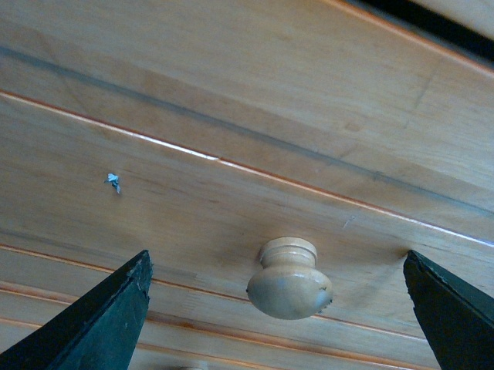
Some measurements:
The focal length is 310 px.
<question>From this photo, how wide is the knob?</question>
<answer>about 2.3 cm</answer>
